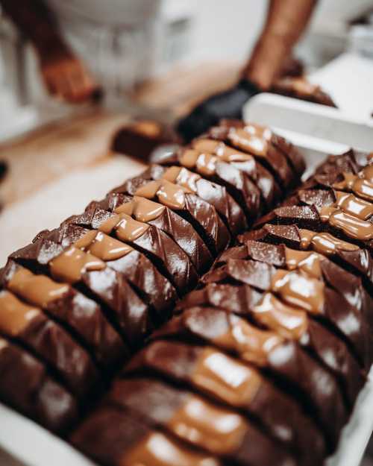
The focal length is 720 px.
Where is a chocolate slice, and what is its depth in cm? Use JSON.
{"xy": [266, 359], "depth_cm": 45.1}
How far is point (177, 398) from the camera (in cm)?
43.8
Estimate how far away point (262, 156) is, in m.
0.668
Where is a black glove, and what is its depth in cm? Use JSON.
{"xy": [216, 109], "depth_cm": 101.8}
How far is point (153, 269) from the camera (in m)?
0.530
